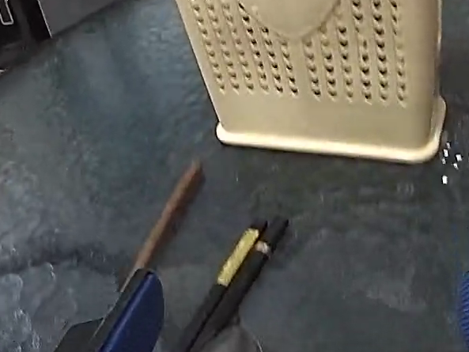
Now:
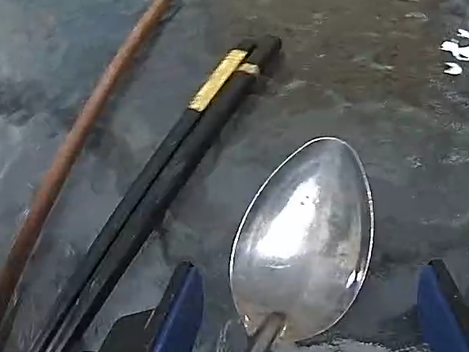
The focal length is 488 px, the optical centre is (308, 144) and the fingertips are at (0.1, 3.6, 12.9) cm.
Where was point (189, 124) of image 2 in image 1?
[216, 297]
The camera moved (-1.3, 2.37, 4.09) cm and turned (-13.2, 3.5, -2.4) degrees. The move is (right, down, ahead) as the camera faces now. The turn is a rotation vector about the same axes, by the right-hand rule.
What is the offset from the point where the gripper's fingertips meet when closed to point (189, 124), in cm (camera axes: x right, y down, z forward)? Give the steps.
Same point in image 1: (216, 297)
Lens distortion: too large to triangulate
Depth: about 17.4 cm
Right of the camera = (x - centre x) * depth / focal length = (189 - 308) * 17.4 / 488 = -4.2 cm
Down from the camera = (y - centre y) * depth / focal length = (124 - 144) * 17.4 / 488 = -0.7 cm
From the fingertips = (right, down, depth) - fingertips = (-4.2, -0.7, 17.4) - (0.1, 3.6, 12.9) = (-4.3, -4.3, 4.5) cm
Would closing now pinch that exact spot? no
